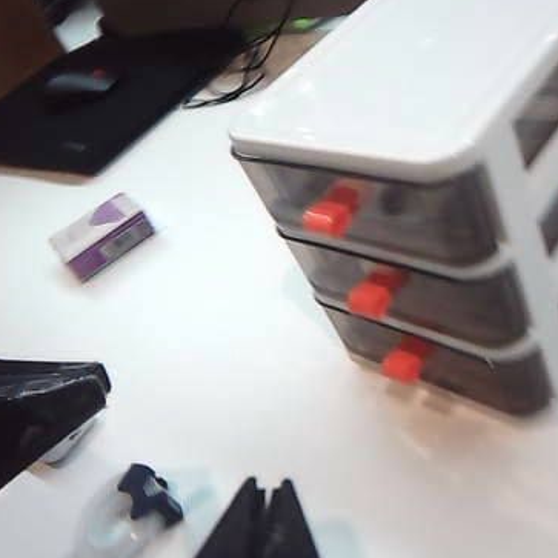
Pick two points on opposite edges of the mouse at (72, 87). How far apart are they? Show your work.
True span: about 10.1 cm
Edge pixels: (43, 95), (118, 75)
Apparent span = sqrt((118 - 43)^2 + (95 - 75)^2) = 78 px
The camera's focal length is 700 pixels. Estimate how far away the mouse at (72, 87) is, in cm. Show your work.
Distance = focal length * true span / apparent span = 700 * 10.1 / 78 = 90.6 cm
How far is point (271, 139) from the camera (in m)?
0.297
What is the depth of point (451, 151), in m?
0.244
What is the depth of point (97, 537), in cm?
37.2
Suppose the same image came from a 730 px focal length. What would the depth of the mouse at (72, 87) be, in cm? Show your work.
Distance = focal length * true span / apparent span = 730 * 10.1 / 78 = 94.5 cm
